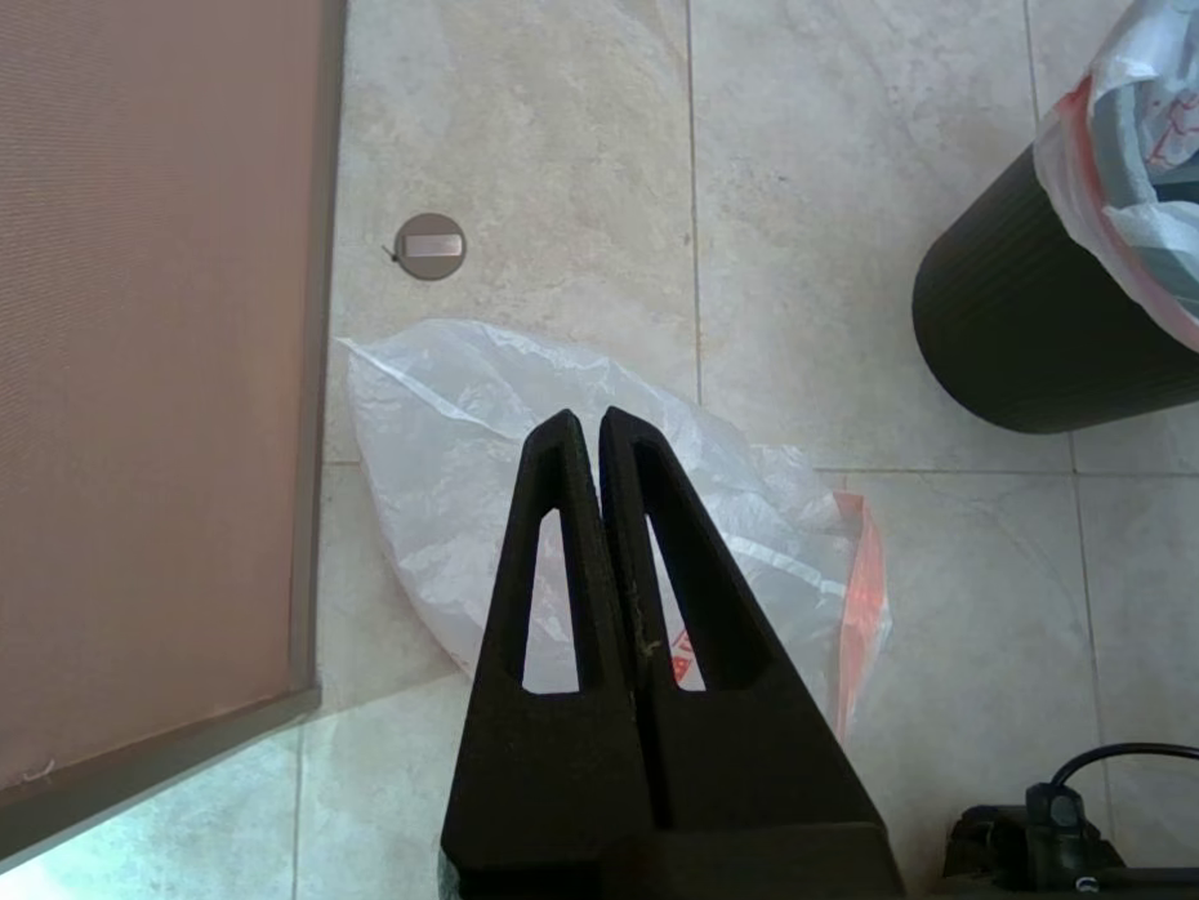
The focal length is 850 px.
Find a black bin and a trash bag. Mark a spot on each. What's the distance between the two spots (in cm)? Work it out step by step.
Black bin: pixel (1053, 356), depth ~ 58.5 cm
Trash bag: pixel (457, 384), depth ~ 53.3 cm
Offset in the image plane ~ 41.4 cm
Depth offset = 58.5 - 53.3 = 5.2 cm
Straight-line distance = sqrt(offset in the image plane**2 + depth offset**2) = sqrt(41.4**2 + 5.2**2) = 41.7 cm
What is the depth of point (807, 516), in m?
0.598
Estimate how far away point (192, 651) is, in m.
0.429
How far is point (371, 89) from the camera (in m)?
0.734
